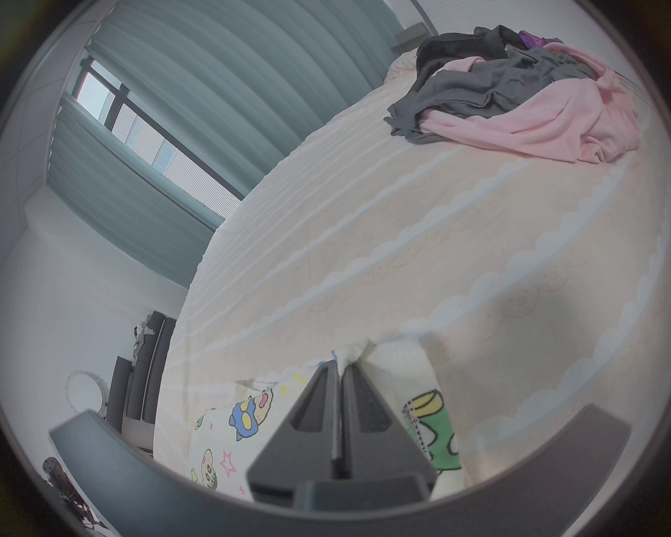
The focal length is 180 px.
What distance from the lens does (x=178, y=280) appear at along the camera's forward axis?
1.842 metres

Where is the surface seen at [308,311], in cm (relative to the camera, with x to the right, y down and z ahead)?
(-2.7, 4.3, 18.0)

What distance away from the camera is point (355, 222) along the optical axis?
0.680ft

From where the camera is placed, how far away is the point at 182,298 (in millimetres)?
1867

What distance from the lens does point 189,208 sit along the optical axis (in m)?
1.280

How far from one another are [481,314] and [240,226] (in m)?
0.733

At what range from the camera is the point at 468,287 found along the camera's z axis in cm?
10.1

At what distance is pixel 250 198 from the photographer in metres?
0.880

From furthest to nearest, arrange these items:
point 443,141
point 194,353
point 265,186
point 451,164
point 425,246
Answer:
point 265,186 > point 194,353 > point 443,141 > point 451,164 > point 425,246

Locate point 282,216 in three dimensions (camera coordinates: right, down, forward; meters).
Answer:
(-0.112, -0.113, 0.376)

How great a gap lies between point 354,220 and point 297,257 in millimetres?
93

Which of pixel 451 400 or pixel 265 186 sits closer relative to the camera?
pixel 451 400

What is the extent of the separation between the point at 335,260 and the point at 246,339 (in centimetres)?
16.7

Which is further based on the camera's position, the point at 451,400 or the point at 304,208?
the point at 304,208

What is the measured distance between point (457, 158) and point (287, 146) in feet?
4.352

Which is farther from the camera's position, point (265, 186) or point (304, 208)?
point (265, 186)

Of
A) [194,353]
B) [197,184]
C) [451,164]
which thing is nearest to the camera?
[451,164]

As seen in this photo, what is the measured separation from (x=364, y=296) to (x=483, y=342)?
3.65 inches

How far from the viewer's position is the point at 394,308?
0.128 metres

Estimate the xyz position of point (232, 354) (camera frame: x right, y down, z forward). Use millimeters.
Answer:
(-151, 126, 231)

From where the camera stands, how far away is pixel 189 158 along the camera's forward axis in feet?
3.560

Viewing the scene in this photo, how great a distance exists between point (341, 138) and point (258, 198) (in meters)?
0.434

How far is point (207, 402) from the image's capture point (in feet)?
0.694
